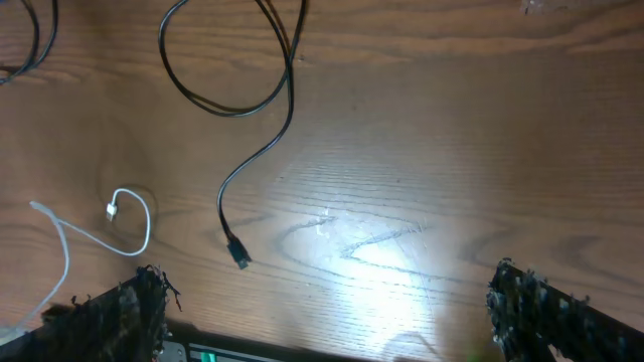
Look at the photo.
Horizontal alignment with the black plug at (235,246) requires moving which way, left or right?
Left
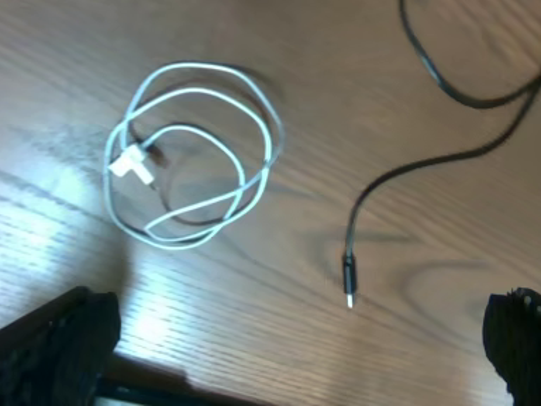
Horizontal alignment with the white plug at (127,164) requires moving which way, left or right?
Left
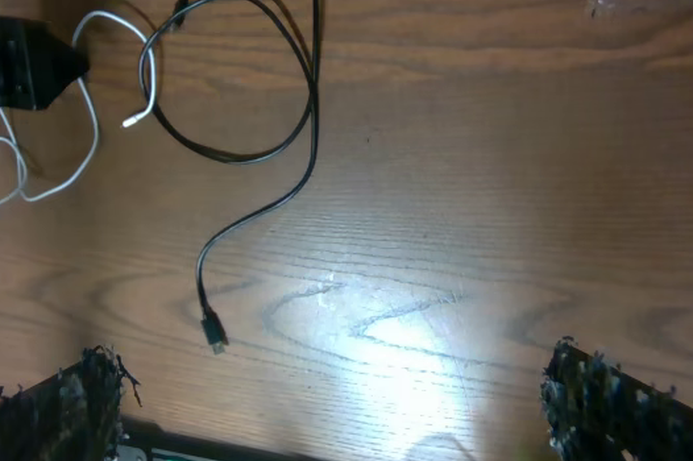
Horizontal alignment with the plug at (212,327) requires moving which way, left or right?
Left
